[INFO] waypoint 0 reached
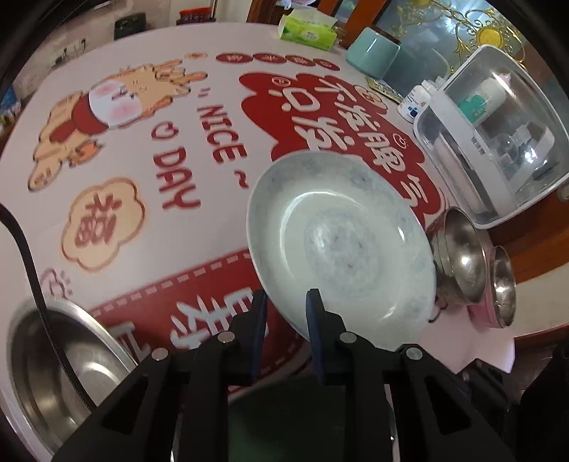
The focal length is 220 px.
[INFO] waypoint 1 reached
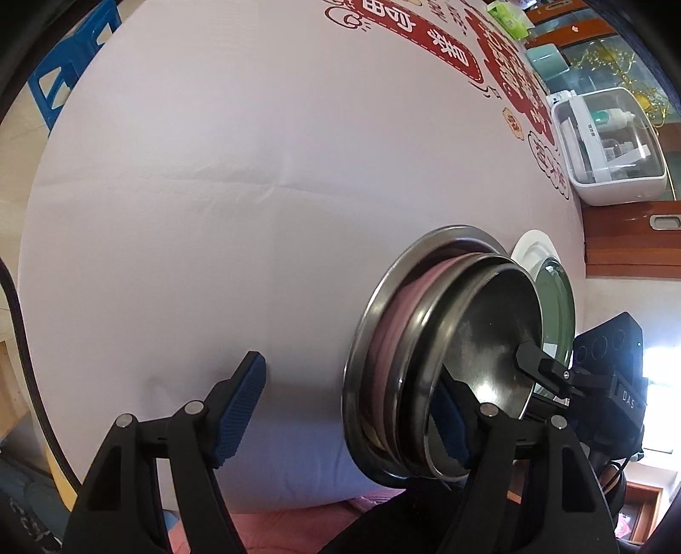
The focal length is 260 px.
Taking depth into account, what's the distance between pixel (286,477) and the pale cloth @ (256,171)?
17.8 centimeters.
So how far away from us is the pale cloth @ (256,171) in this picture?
12.1 centimeters.
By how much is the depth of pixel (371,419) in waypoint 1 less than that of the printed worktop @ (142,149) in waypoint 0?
7.7 centimeters.
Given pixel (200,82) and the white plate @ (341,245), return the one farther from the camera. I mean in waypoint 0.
Pixel (200,82).
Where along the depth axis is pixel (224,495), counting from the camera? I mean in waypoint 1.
11.1 centimeters.
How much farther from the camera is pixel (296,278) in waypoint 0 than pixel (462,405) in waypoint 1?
7.9 centimeters.
